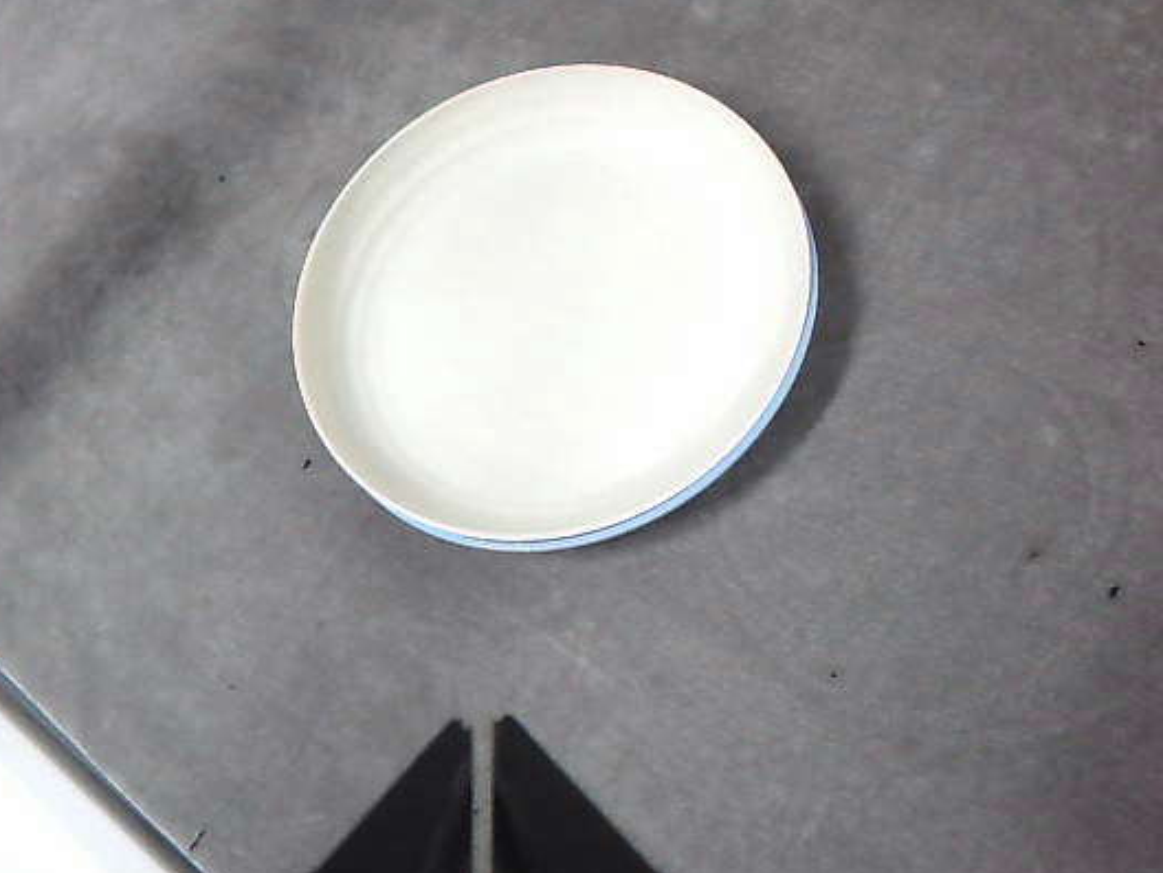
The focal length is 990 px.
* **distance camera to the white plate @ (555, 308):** 16.0 in.
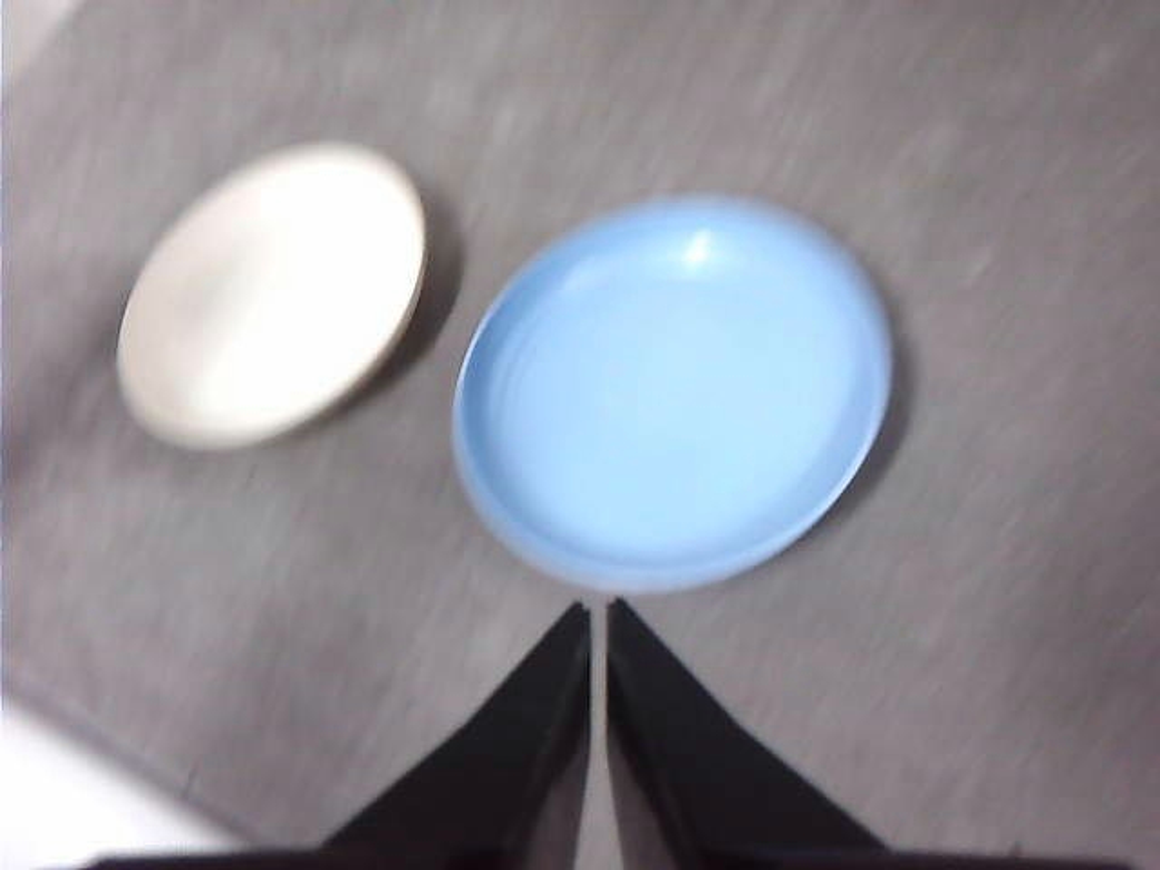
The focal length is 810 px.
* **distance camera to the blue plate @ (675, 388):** 15.4 in.
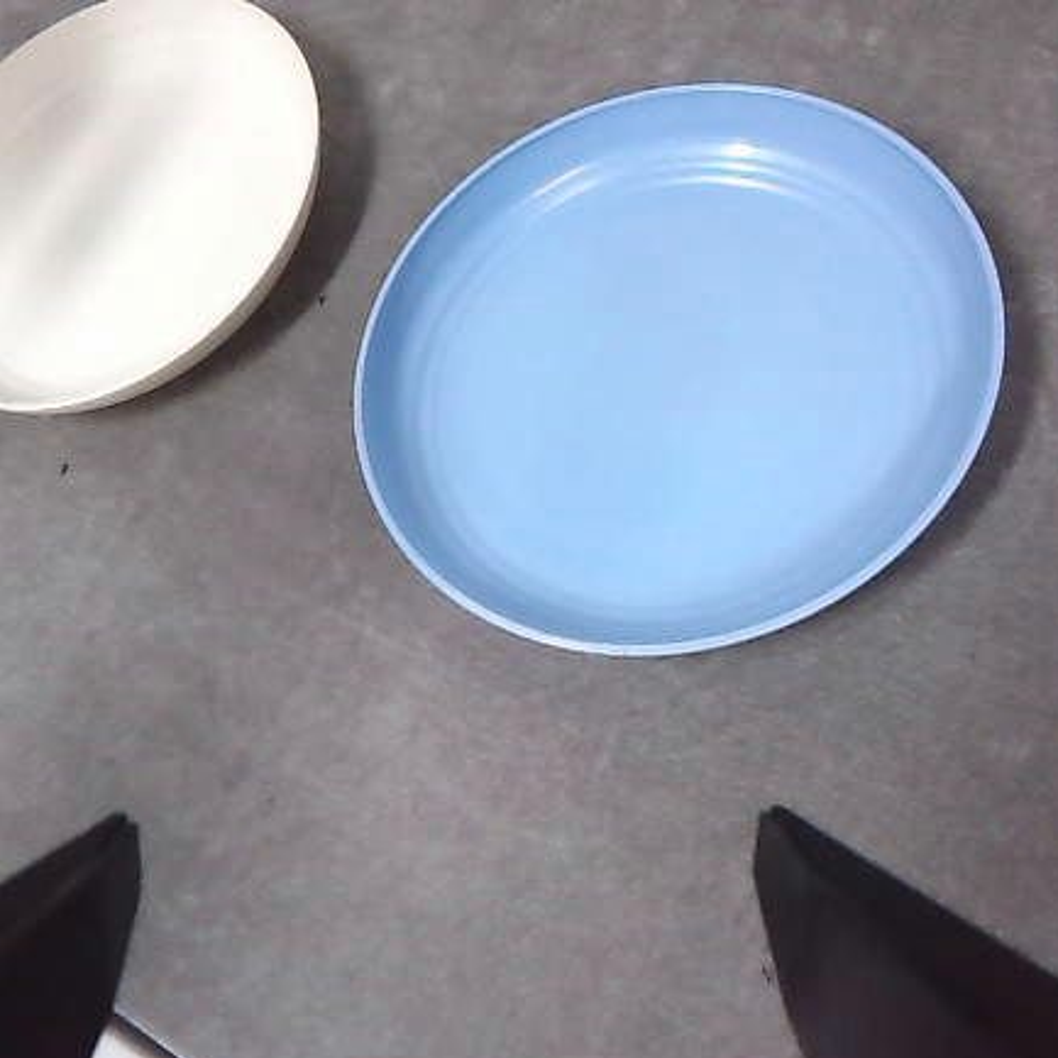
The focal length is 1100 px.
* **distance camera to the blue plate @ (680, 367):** 14.4 in.
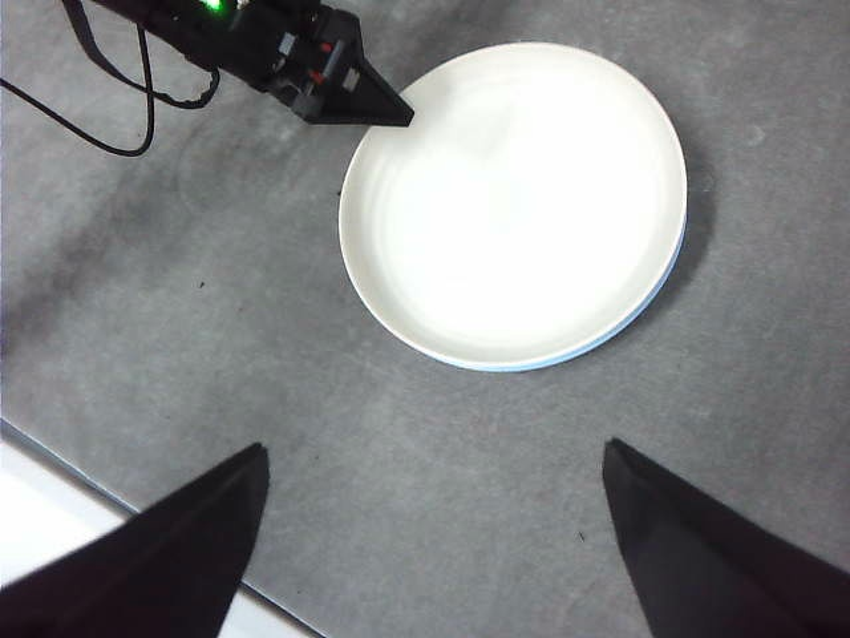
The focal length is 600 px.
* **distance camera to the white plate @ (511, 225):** 14.9 in.
